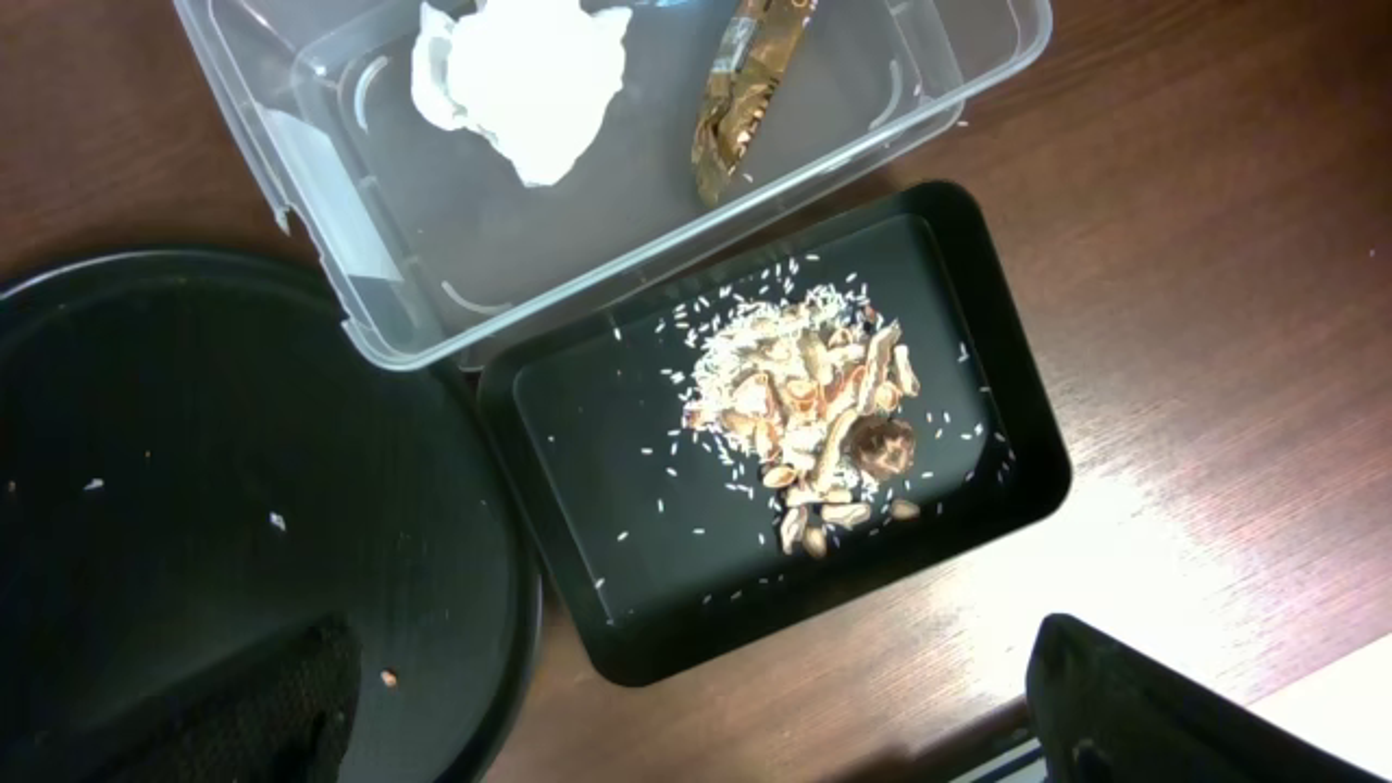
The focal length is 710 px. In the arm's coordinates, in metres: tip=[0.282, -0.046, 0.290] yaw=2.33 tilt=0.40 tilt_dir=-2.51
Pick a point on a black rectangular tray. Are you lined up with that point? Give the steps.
Black rectangular tray: pixel (679, 579)
Where the gripper would land: (663, 434)
Gap right in the image ≈ 0.010 m
Gap up in the image ≈ -0.082 m
Image right, in the arm's axes = (cos(yaw), sin(yaw)) = (cos(2.33), sin(2.33)) = (-0.688, 0.725)
Image up, in the arm's axes = (-sin(yaw), cos(yaw)) = (-0.725, -0.688)
Move = gap right × image right + gap up × image up = 0.010 × (-0.688, 0.725) + (-0.082) × (-0.725, -0.688) = (0.053, 0.064) m
New position = tip + move = (0.282, -0.046) + (0.053, 0.064) = (0.335, 0.018) m
Length of the move = √(0.053² + 0.064²) = 0.083 m
Lined up (within 0.02 m)? 0.083 ≥ 0.02, so no
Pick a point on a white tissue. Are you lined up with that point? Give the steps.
White tissue: pixel (514, 66)
Where the gripper would land: (663, 434)
Gap right in the image ≈ -0.068 m
Gap up in the image ≈ 0.171 m
Image right, in the arm's axes = (cos(yaw), sin(yaw)) = (cos(2.33), sin(2.33)) = (-0.688, 0.725)
Image up, in the arm's axes = (-sin(yaw), cos(yaw)) = (-0.725, -0.688)
Move = gap right × image right + gap up × image up = -0.068 × (-0.688, 0.725) + 0.171 × (-0.725, -0.688) = (-0.077, -0.167) m
New position = tip + move = (0.282, -0.046) + (-0.077, -0.167) = (0.205, -0.213) m
Length of the move = √((-0.077)² + (-0.167)²) = 0.184 m
Lined up (within 0.02 m)? 0.184 ≥ 0.02, so no
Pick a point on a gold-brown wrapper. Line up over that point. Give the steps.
Gold-brown wrapper: pixel (762, 40)
Where the gripper would land: (663, 434)
Gap right in the image ≈ 0.048 m
Gap up in the image ≈ 0.202 m
Image right, in the arm's axes = (cos(yaw), sin(yaw)) = (cos(2.33), sin(2.33)) = (-0.688, 0.725)
Image up, in the arm's axes = (-sin(yaw), cos(yaw)) = (-0.725, -0.688)
Move = gap right × image right + gap up × image up = 0.048 × (-0.688, 0.725) + 0.202 × (-0.725, -0.688) = (-0.179, -0.104) m
New position = tip + move = (0.282, -0.046) + (-0.179, -0.104) = (0.103, -0.150) m
Length of the move = √((-0.179)² + (-0.104)²) = 0.207 m
Already lined up (within 0.02 m)? 0.207 ≥ 0.02, so no
